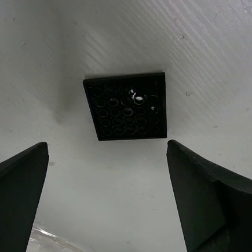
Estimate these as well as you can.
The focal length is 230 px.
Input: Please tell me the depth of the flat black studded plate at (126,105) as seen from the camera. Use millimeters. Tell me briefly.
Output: Looking through the camera, the flat black studded plate at (126,105) is about 143 mm away.
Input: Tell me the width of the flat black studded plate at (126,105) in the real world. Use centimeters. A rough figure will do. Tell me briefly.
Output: The flat black studded plate at (126,105) is roughly 5 cm across.
